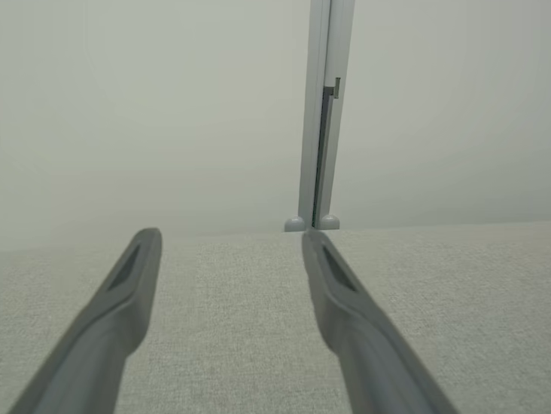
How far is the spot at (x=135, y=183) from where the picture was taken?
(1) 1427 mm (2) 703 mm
2
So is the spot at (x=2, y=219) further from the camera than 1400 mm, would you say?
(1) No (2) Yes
1
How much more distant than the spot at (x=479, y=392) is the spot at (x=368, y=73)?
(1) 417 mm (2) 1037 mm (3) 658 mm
1
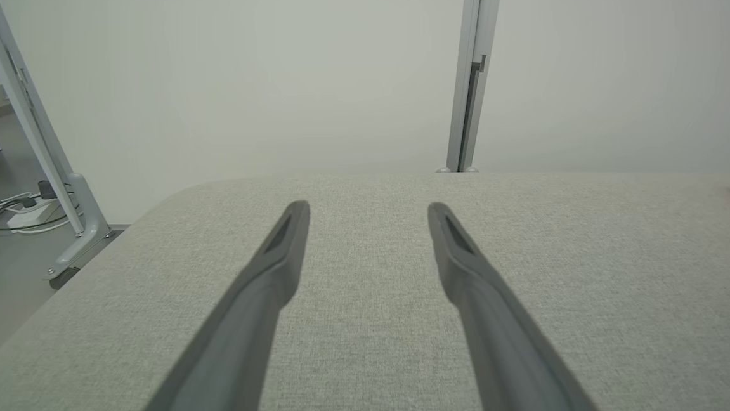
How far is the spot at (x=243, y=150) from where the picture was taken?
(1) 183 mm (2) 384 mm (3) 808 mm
3
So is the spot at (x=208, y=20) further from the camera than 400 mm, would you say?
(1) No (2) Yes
2
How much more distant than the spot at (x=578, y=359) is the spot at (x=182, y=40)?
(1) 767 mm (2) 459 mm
2
